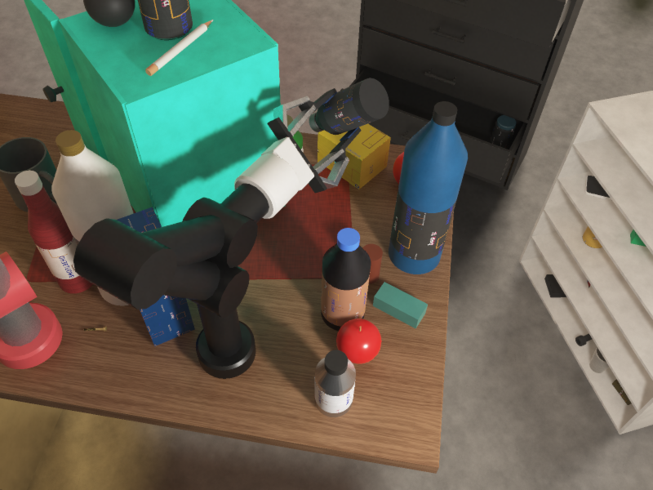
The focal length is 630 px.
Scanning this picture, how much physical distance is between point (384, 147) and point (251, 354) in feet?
1.47

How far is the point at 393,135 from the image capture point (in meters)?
2.22

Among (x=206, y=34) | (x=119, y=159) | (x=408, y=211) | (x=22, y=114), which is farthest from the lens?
(x=22, y=114)

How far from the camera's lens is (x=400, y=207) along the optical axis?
946 mm

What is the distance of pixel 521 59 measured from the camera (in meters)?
1.94

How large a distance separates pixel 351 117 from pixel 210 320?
346 millimetres

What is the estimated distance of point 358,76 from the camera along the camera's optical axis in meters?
2.29

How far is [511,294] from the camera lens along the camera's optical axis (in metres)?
2.08

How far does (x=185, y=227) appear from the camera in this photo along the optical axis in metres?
0.68

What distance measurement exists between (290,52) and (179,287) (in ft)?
7.74

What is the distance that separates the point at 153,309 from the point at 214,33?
1.283ft

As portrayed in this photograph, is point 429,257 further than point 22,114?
No

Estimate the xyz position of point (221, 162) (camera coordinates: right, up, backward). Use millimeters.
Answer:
(-157, 124, -947)

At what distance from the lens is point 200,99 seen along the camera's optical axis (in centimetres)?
84.1

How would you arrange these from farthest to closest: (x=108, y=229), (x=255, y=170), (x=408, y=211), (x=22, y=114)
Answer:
1. (x=22, y=114)
2. (x=408, y=211)
3. (x=255, y=170)
4. (x=108, y=229)

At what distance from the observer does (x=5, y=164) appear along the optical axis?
1.08m

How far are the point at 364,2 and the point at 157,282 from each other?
1.73 m

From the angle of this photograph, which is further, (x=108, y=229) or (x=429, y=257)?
(x=429, y=257)

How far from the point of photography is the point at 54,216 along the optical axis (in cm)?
88.2

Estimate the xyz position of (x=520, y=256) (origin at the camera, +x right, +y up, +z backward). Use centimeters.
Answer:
(66.7, -3.8, -217.4)

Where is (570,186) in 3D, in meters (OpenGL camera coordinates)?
(0.697, 0.167, -1.808)

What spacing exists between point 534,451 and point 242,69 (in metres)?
1.40
